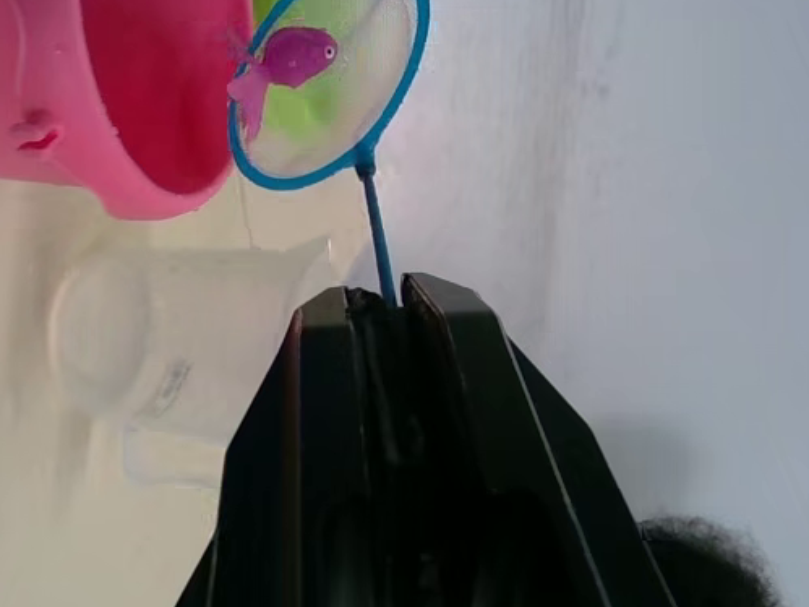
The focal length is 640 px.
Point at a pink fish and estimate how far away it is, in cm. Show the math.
Location: (300, 51)
Endpoints: (240, 107), (321, 29)
Apparent size = sqrt((321 - 240)^2 + (107 - 29)^2) = 112 px
Real size: about 3.1 cm
Depth = focal length * real size / apparent size = 640 * 3.1 / 112 = 17.7 cm
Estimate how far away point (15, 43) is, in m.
0.143
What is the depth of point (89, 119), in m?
0.152
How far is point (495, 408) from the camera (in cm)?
6.2
